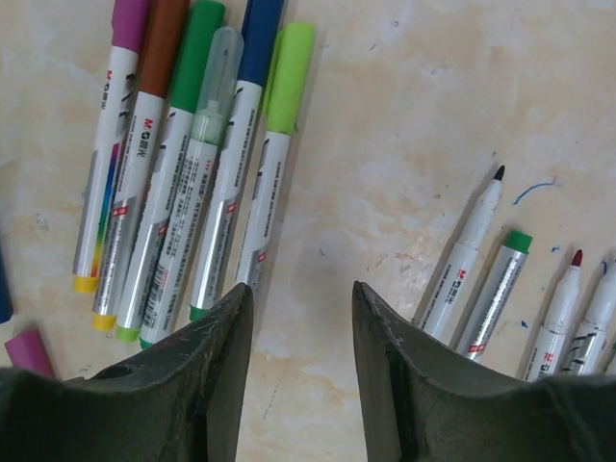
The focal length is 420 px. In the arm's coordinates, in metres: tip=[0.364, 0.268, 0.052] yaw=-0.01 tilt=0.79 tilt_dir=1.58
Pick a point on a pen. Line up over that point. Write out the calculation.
Pen: at (227, 42)
Going straight down, the gripper lands at: (305, 275)
Offset right in the image ~ -0.029 m
Offset up in the image ~ 0.091 m
Image right, in the arm's axes = (cos(yaw), sin(yaw)) = (cos(-0.01), sin(-0.01)) = (1.000, -0.010)
Image up, in the arm's axes = (-sin(yaw), cos(yaw)) = (0.010, 1.000)
Move = offset right * image right + offset up * image up = -0.029 * (1.000, -0.010) + 0.091 * (0.010, 1.000) = (-0.028, 0.091) m
New position = tip + move = (0.364, 0.268) + (-0.028, 0.091) = (0.336, 0.359) m
Distance to move = sqrt((-0.028)**2 + 0.091**2) = 0.095 m
Already lined up (within 0.02 m)? 0.095 >= 0.02, so no
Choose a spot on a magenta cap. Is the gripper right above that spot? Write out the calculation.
Magenta cap: at (128, 40)
Going straight down, the gripper lands at: (305, 275)
Offset right in the image ~ -0.067 m
Offset up in the image ~ 0.092 m
Image right, in the arm's axes = (cos(yaw), sin(yaw)) = (cos(-0.01), sin(-0.01)) = (1.000, -0.010)
Image up, in the arm's axes = (-sin(yaw), cos(yaw)) = (0.010, 1.000)
Move = offset right * image right + offset up * image up = -0.067 * (1.000, -0.010) + 0.092 * (0.010, 1.000) = (-0.066, 0.093) m
New position = tip + move = (0.364, 0.268) + (-0.066, 0.093) = (0.298, 0.361) m
Distance to move = sqrt((-0.066)**2 + 0.093**2) = 0.114 m
Lined up (within 0.02 m)? 0.114 >= 0.02, so no
